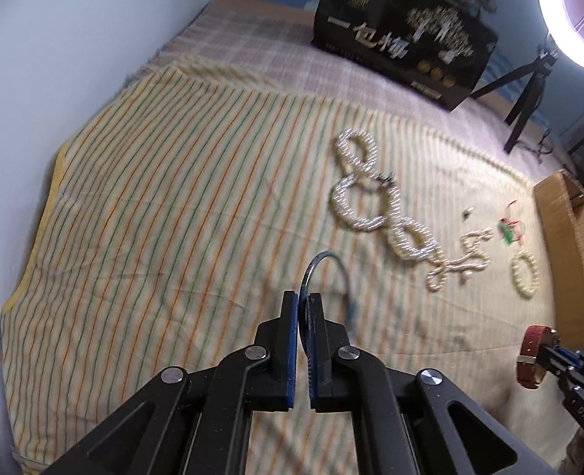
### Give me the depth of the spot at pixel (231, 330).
16.4 cm.

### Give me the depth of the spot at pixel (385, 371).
6.8 cm.

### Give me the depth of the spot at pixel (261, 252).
18.5 cm.

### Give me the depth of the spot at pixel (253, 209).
19.6 cm.

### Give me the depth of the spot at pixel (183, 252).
17.6 cm.

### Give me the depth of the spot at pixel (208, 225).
18.5 cm.

